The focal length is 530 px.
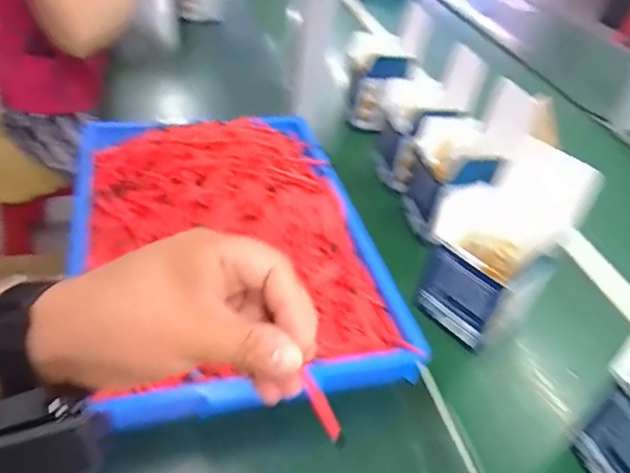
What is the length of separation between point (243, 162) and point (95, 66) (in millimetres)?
746

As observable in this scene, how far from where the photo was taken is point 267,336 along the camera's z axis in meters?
0.26

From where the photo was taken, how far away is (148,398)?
0.39 meters

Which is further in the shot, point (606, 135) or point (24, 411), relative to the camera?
point (606, 135)

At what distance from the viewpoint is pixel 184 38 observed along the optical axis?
1.21 metres

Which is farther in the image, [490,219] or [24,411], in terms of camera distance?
[490,219]

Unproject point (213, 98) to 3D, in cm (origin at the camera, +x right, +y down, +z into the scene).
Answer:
(-27.4, -37.2, 142.3)

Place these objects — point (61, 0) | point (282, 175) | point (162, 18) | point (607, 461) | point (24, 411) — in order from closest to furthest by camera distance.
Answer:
point (24, 411) < point (607, 461) < point (282, 175) < point (61, 0) < point (162, 18)

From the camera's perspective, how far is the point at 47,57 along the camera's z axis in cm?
106.7

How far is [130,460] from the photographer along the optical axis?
0.41m

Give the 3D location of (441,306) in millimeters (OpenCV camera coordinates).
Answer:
(128, 71, 529)

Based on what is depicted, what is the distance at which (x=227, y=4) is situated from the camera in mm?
1215

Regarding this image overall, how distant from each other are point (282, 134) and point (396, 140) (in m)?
0.15

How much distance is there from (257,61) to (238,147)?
0.90 metres

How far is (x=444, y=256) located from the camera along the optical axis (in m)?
0.49

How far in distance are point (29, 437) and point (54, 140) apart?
1.03m

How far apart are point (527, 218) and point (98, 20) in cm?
87.9

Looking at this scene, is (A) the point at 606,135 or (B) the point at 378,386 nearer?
(B) the point at 378,386

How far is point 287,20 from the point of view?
4.608ft

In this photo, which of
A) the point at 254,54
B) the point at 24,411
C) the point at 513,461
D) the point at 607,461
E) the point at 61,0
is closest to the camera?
the point at 24,411

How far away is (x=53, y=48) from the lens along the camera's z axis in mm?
1039

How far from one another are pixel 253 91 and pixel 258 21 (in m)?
0.21

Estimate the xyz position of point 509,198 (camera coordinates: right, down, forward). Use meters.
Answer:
(0.188, -0.037, 0.510)
